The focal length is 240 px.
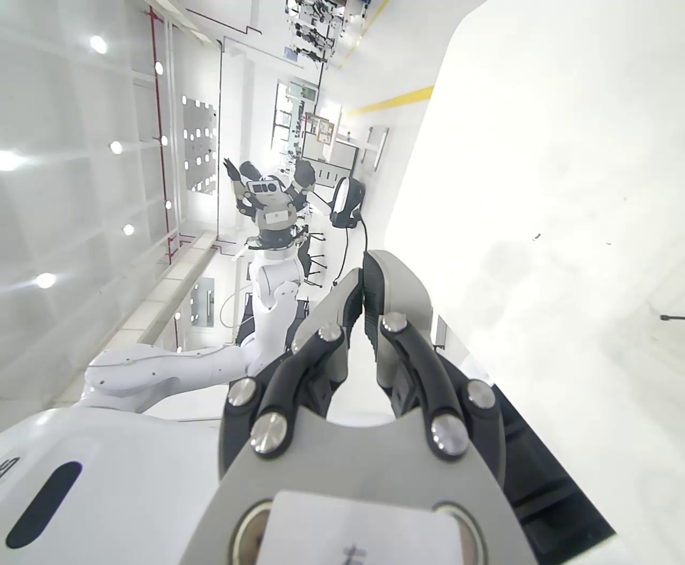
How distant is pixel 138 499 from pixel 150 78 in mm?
8197

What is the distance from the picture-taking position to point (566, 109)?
308mm

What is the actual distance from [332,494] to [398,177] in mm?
2464

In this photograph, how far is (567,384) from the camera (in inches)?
10.53

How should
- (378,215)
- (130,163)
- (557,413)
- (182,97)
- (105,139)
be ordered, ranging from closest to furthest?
(557,413)
(378,215)
(105,139)
(130,163)
(182,97)

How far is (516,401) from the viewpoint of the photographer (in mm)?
316

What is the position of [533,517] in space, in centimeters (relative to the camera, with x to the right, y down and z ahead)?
(37.6, 56.1, 52.6)

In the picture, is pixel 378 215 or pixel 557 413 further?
pixel 378 215

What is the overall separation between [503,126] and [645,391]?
0.39m

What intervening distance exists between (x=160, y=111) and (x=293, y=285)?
27.179 ft

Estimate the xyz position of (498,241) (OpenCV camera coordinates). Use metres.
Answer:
(0.215, -0.036, 0.378)

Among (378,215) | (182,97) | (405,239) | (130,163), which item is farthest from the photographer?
(182,97)

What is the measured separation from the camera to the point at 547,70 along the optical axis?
340 mm

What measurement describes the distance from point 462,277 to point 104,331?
711.4cm

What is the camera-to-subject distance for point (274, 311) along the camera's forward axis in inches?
20.59

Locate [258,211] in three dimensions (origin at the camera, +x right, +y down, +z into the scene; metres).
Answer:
(-0.175, -0.087, 0.394)

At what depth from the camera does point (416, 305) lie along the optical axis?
0.10 m

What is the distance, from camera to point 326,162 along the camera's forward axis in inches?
127.16

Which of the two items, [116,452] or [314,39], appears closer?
[116,452]

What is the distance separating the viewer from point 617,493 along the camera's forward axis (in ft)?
0.71

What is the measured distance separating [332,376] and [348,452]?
3.1 centimetres

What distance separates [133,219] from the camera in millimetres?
5367

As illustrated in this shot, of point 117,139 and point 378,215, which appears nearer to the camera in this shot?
point 378,215
